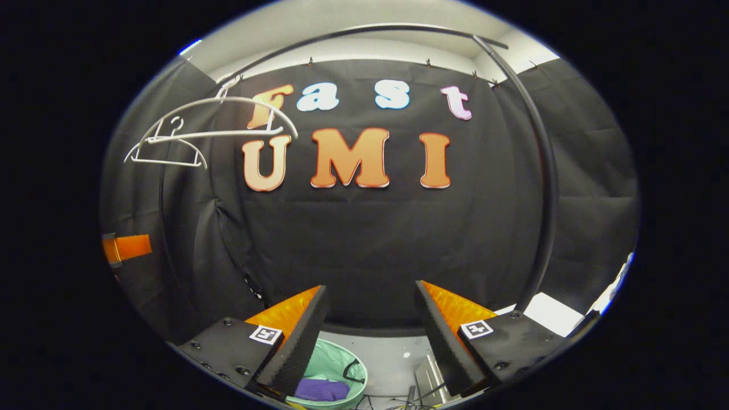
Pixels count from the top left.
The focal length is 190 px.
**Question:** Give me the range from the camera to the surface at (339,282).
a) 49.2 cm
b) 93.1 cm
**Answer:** b

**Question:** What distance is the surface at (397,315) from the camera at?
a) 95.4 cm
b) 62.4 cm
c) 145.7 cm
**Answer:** a

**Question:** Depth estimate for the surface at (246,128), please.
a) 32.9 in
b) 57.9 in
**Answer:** a

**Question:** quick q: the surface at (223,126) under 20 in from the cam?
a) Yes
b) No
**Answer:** b

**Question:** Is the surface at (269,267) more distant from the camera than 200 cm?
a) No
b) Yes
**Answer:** a

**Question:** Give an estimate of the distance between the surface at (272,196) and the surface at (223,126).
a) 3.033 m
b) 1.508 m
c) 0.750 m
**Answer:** c

